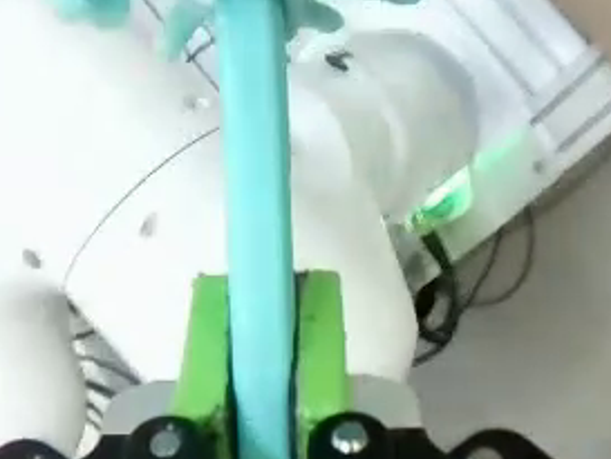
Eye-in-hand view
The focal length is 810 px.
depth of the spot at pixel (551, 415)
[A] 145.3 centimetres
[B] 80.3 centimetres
A
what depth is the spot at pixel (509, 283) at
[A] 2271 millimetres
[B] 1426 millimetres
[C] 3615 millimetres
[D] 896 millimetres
B
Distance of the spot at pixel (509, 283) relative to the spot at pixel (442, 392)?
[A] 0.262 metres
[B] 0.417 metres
A
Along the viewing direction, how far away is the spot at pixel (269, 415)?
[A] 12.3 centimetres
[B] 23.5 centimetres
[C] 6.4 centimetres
A
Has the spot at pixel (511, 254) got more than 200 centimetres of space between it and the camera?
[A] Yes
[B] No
B
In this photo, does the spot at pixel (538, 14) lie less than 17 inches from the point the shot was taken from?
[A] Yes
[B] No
B
